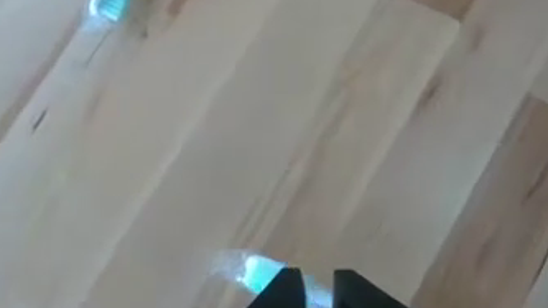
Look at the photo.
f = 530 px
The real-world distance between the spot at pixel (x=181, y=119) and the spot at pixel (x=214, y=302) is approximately 10.3 cm.
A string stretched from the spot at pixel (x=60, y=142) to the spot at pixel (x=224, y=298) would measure 13.0 cm.
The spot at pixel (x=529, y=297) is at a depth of 25.5 cm.
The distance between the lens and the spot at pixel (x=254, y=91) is 30.3 cm.
